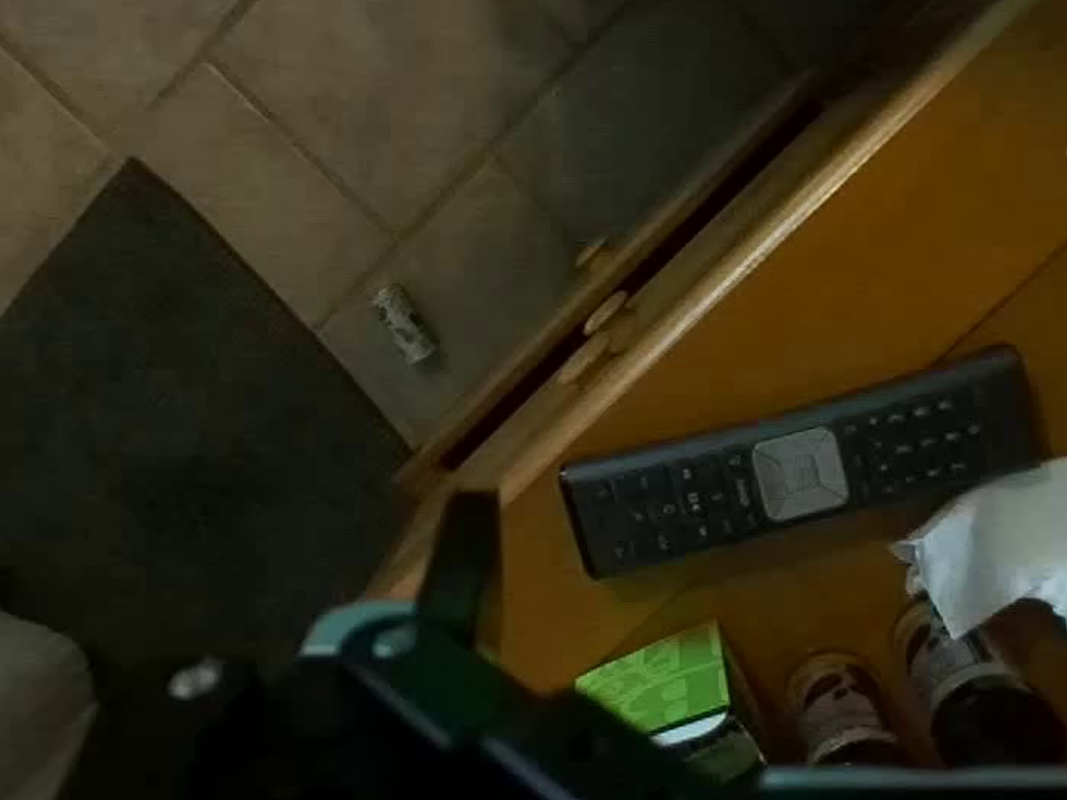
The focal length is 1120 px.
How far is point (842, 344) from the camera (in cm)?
45.7
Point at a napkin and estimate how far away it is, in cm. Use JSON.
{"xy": [1017, 537], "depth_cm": 46.4}
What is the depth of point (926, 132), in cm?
43.3
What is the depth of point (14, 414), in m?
1.379
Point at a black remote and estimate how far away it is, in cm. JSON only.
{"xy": [802, 465], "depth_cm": 45.1}
